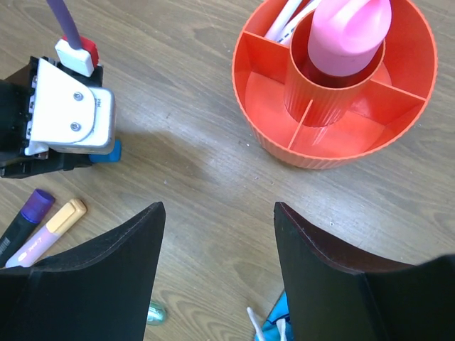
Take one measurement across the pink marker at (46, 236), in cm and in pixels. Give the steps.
Actual size: about 2.3 cm
Edge pixels: (39, 229), (53, 243)
Apparent size = sqrt((53 - 39)^2 + (243 - 229)^2) = 20 px
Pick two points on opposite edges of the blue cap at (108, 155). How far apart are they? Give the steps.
Actual size: about 3.5 cm
Edge pixels: (95, 163), (121, 148)
Apparent size = sqrt((121 - 95)^2 + (163 - 148)^2) = 30 px
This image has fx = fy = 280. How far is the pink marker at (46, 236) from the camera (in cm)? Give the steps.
Distance = focal length * actual size / apparent size = 280 * 2.3 / 20 = 32.2 cm
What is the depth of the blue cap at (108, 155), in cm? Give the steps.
Distance = focal length * actual size / apparent size = 280 * 3.5 / 30 = 32.7 cm
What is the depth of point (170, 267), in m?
0.31
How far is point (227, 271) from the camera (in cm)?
29.9
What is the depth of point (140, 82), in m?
0.34
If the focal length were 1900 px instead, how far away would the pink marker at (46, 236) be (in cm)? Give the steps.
Distance = focal length * actual size / apparent size = 1900 * 2.3 / 20 = 218.5 cm
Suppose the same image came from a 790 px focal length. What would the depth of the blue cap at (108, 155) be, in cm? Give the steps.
Distance = focal length * actual size / apparent size = 790 * 3.5 / 30 = 92.2 cm
